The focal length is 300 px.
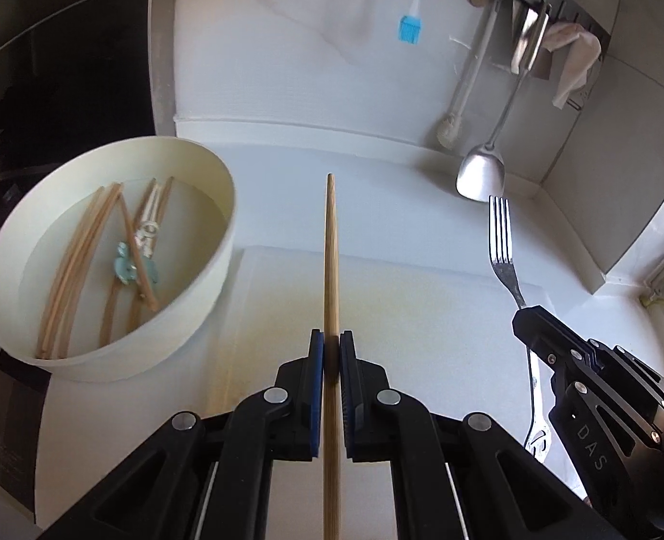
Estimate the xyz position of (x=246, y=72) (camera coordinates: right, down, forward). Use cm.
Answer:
(-13.2, -30.0, 36.3)

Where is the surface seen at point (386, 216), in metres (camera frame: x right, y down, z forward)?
(0.071, -0.069, 0.374)

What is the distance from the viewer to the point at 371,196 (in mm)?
399

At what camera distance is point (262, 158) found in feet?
1.374

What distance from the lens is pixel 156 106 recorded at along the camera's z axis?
1.057 ft

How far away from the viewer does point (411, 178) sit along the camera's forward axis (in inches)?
17.95

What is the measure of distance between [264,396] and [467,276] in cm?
30.1

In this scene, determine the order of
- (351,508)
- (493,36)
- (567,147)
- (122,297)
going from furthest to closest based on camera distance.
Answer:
1. (567,147)
2. (493,36)
3. (122,297)
4. (351,508)

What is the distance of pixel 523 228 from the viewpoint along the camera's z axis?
438mm

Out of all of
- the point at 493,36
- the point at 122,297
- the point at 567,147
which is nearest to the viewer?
the point at 122,297

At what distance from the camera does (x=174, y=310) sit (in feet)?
0.527

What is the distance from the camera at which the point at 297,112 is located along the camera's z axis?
422mm

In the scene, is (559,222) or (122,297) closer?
(122,297)

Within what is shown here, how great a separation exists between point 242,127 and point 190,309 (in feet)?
1.174

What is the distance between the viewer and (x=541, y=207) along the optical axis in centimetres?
51.3

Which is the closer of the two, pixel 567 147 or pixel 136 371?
pixel 136 371

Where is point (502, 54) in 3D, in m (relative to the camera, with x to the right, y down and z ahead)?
(0.279, -0.349, 0.321)

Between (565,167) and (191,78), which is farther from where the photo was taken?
(565,167)

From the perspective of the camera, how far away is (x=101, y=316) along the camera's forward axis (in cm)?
19.4

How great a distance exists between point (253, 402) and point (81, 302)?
240 millimetres

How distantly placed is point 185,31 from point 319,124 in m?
0.277

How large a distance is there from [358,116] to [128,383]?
47.0cm

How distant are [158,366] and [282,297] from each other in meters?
0.125
